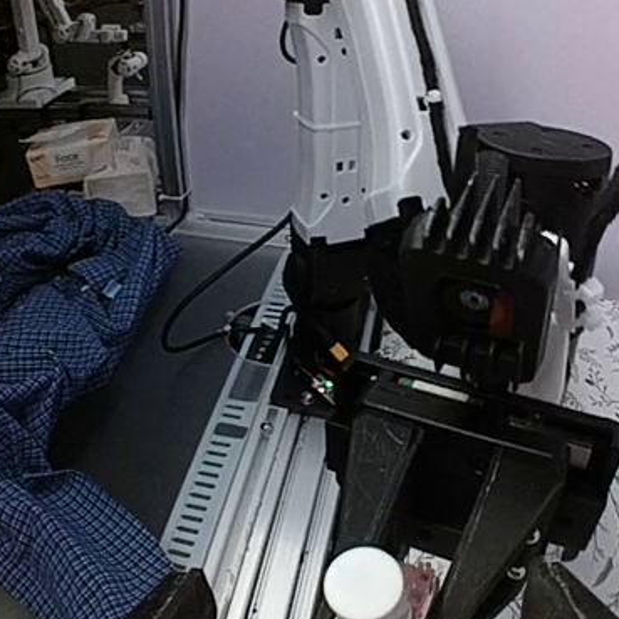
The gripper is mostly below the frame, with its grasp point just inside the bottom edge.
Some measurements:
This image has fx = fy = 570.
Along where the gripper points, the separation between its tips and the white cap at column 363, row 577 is 0.7 centimetres.
